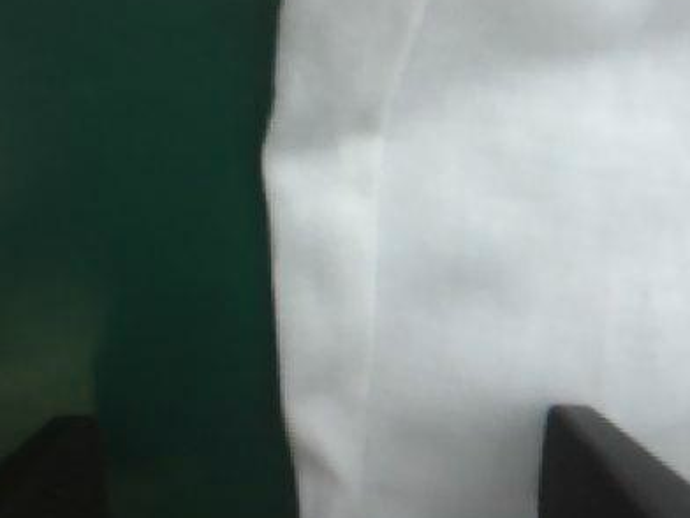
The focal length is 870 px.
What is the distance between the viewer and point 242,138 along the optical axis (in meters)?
0.11

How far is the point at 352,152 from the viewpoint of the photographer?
112 mm

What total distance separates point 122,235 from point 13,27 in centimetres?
2.9

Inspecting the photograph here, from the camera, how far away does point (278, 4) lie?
0.351 ft

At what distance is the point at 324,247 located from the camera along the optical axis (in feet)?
0.37

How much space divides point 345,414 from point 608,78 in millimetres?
57

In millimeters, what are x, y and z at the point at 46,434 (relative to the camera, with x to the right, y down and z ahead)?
(-37, 22, 107)

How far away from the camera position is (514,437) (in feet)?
0.41

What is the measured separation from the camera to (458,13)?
0.11 m

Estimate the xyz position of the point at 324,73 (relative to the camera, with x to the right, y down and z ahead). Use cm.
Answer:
(-0.3, -2.3, 10.7)

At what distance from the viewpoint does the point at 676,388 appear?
0.13 m

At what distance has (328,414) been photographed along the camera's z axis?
121 mm

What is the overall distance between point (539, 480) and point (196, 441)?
48 mm

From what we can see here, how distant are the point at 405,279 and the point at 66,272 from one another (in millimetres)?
45

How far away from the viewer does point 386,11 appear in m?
0.10

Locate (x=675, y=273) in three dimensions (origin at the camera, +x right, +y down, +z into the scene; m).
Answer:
(0.045, 0.002, 0.121)

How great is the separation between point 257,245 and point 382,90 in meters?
0.03

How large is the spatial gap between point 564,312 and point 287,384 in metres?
0.04
